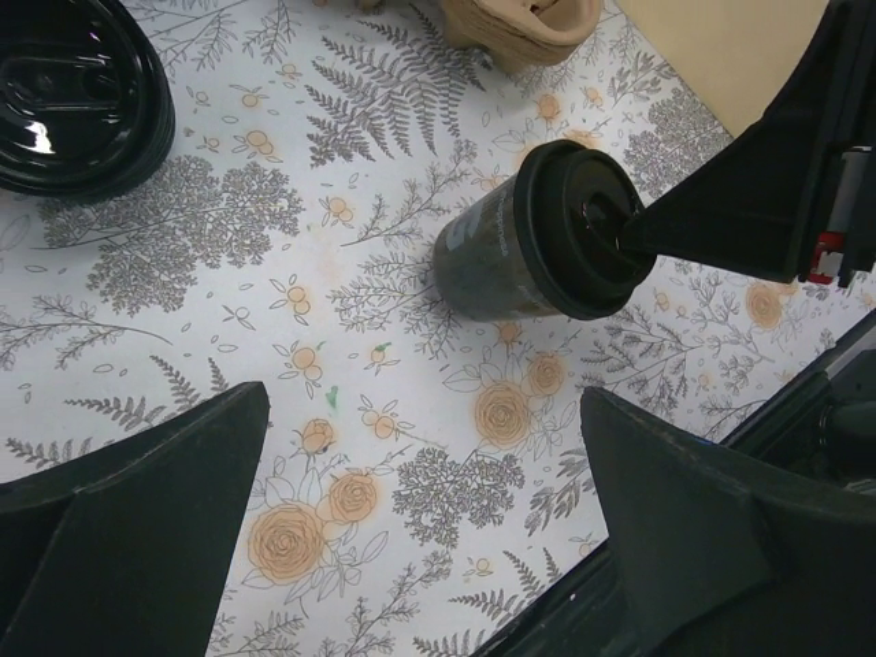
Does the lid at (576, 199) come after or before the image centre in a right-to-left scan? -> before
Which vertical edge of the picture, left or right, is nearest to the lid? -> right
